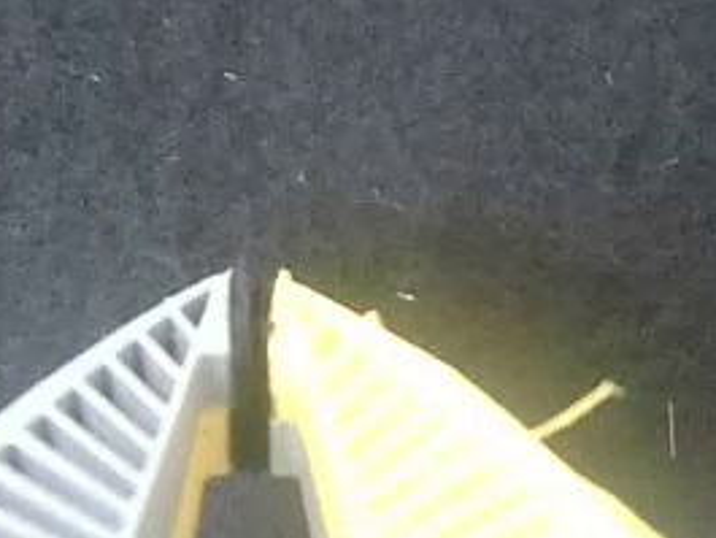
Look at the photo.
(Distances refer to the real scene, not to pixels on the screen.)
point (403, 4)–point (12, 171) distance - 2 inches.
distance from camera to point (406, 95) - 6 inches.
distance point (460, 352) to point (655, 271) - 1 inch.
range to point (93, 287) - 6 inches.
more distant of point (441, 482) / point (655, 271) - Point (655, 271).
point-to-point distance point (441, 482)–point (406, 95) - 2 inches.
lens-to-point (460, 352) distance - 6 inches.
